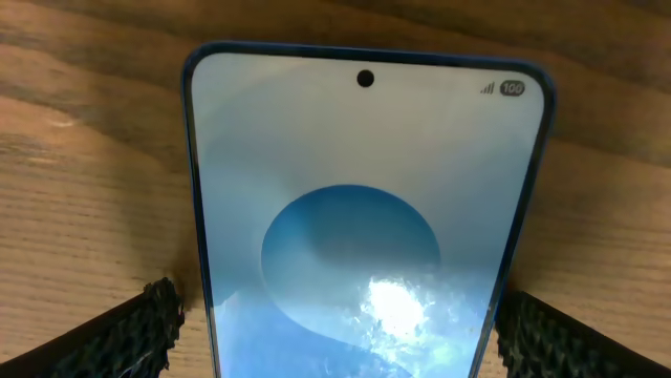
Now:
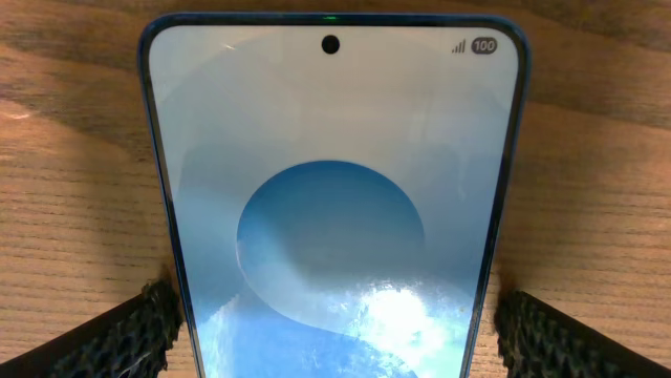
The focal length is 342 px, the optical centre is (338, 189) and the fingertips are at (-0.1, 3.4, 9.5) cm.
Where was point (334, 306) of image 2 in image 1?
[349, 319]
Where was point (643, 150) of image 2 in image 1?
[657, 190]
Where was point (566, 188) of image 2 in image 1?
[580, 221]
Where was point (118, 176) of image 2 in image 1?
[152, 185]
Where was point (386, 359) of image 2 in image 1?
[394, 371]
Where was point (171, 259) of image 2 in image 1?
[193, 263]
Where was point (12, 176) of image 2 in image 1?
[52, 179]
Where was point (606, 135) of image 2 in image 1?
[623, 174]
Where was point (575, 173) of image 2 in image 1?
[589, 208]
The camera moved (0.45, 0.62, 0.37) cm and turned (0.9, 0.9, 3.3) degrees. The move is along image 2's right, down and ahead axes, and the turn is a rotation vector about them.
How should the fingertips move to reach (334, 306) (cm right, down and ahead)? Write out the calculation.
Same point in image 1: (349, 319)
Lens distortion: small
Corrected for the turn = (349, 319) rotated by (-0.9, -0.9, -3.3) degrees = (351, 324)
Disparity in y = 324 − 306 = 18 px
Pixels from centre = 324 − 189 = 135 px
Depth = (focal length × move down − pixels from centre × move ahead) / disparity = (342 × 0.62 − 135 × 0.37) / 18 = (212.04 − 49.95) / 18 = 162.09 / 18 = 9.0 cm
Right of the camera = (x − centre x) × depth / focal length = (334 − 338) × 9.0 / 342 = -0.1 cm
Down from the camera = (y − centre y) × depth / focal length = (306 − 189) × 9.0 / 342 = 3.1 cm
From the fingertips = (right, down, depth) − fingertips = (-0.1, 3.1, 9.0) − (-0.1, 3.4, 9.5) = (0.0, -0.3, -0.5) cm
Between the fingers? yes
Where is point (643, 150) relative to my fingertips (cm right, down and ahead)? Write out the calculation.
Same point in image 1: (657, 190)
Lens distortion: small
Corrected for the turn = (657, 190) rotated by (-0.9, -0.9, -3.3) degrees = (647, 177)
Disparity in y = 177 − 150 = 27 px
Pixels from centre = 177 − 189 = -12 px
Depth = (focal length × move down − pixels from centre × move ahead) / disparity = (342 × 0.62 − (-12) × 0.37) / 27 = (212.04 − (-4.44)) / 27 = 216.48 / 27 = 8.0 cm
Right of the camera = (x − centre x) × depth / focal length = (643 − 338) × 8.0 / 342 = 7.1 cm
Down from the camera = (y − centre y) × depth / focal length = (150 − 189) × 8.0 / 342 = -0.9 cm
From the fingertips = (right, down, depth) − fingertips = (7.1, -0.9, 8.0) − (-0.1, 3.4, 9.5) = (7.2, -4.3, -1.5) cm
Between the fingers? no
